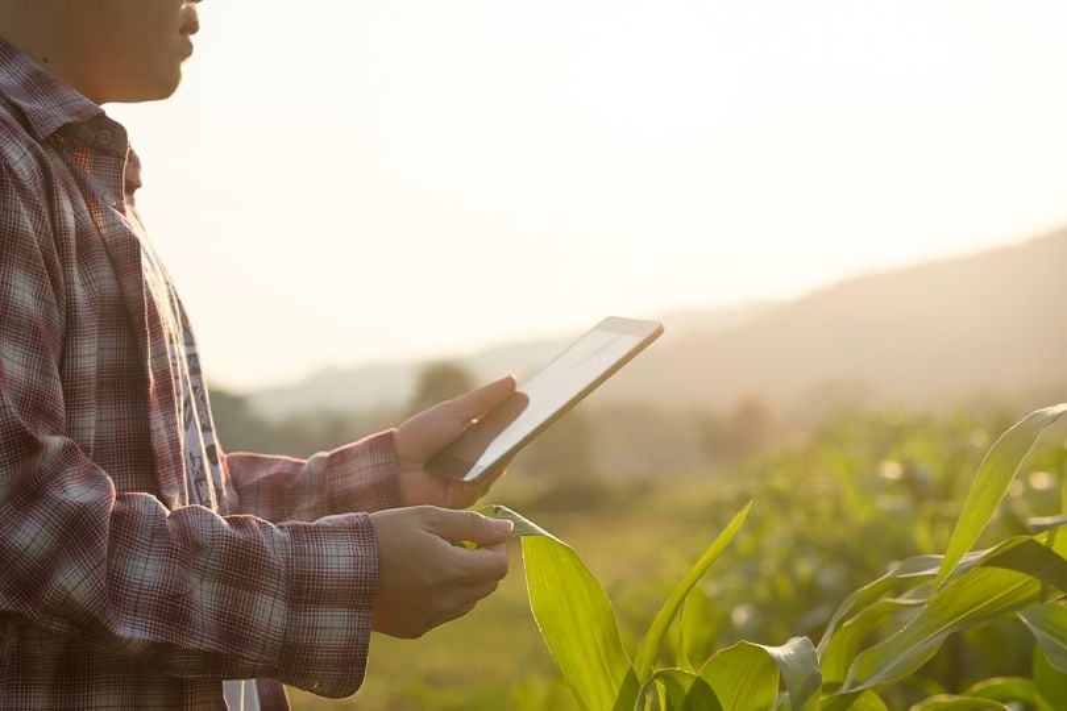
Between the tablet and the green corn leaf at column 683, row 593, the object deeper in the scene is the tablet.
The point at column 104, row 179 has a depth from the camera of 122.3 cm.
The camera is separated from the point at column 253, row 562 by 109.0 cm.
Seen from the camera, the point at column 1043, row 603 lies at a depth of 108.0 cm.
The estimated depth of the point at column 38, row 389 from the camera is 107.8 cm.
